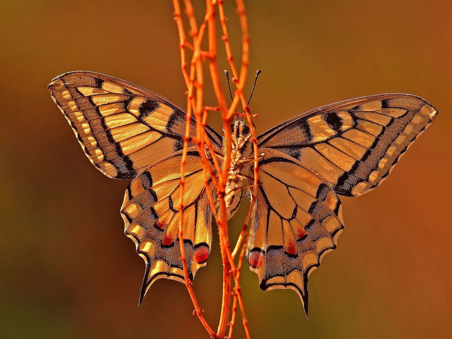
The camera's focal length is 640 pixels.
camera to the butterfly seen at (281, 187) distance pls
12.9 centimeters.

